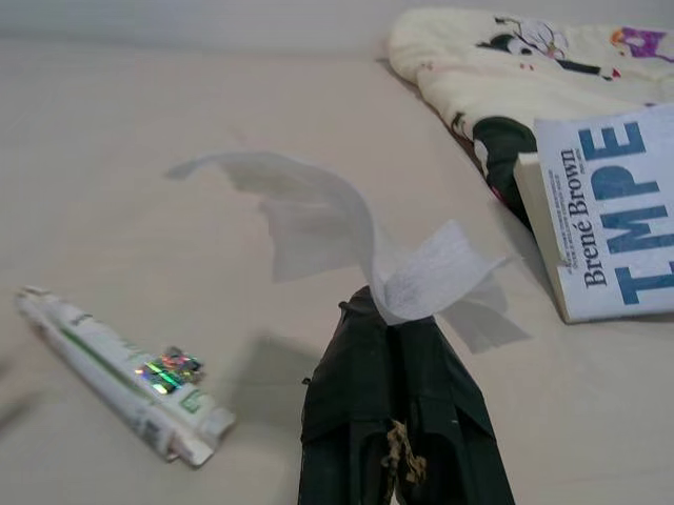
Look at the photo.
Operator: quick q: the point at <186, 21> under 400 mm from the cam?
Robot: No
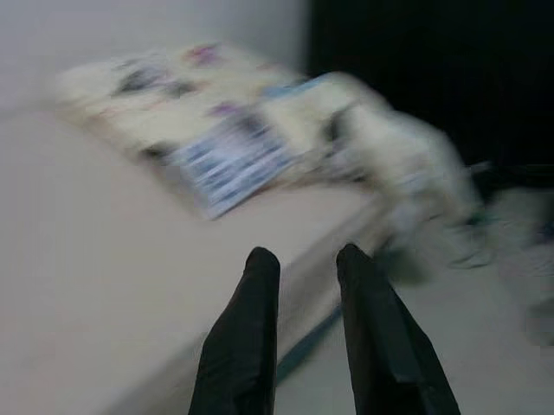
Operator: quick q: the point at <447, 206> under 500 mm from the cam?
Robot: No
